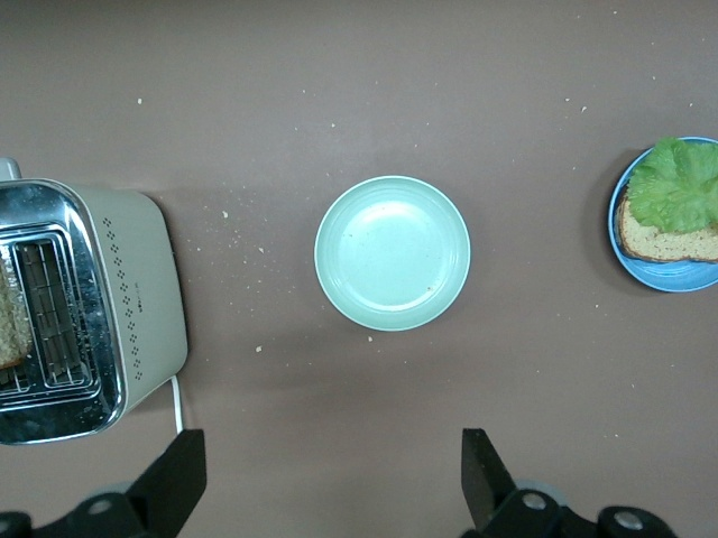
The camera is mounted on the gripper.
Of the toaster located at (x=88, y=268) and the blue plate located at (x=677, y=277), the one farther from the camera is the blue plate.
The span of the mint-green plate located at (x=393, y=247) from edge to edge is 19.9 centimeters.
